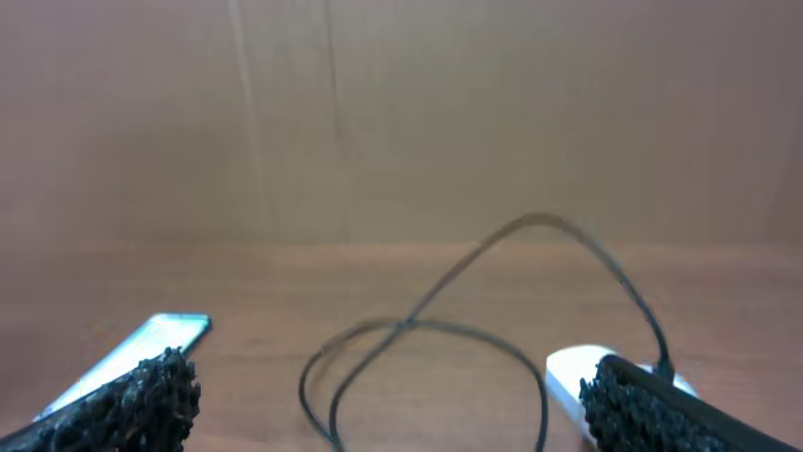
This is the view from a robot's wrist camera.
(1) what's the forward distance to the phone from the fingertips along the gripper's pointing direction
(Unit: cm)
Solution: 28.2 cm
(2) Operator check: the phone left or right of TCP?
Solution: left
